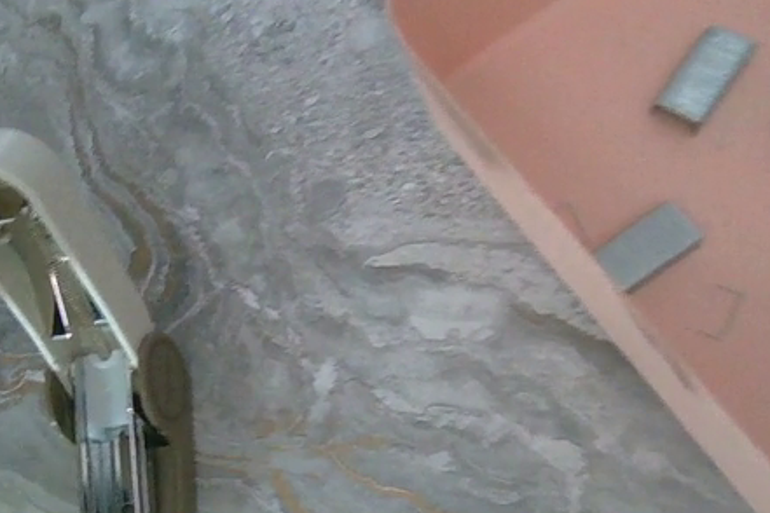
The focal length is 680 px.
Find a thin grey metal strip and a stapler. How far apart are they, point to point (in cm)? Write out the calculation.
Thin grey metal strip: pixel (662, 234), depth ≈ 16.1 cm
Stapler: pixel (11, 205), depth ≈ 13.5 cm
Gap across the image ≈ 14.2 cm
Depth gap = 16.1 − 13.5 = 2.6 cm
Total distance = √(gap across the image² + depth gap²) = √(14.2² + 2.6²) = 14.4 cm
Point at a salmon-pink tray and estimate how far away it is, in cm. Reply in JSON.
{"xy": [545, 34], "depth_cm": 18.8}
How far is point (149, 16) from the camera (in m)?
0.224
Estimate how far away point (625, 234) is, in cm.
16.3
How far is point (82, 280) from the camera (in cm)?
14.6
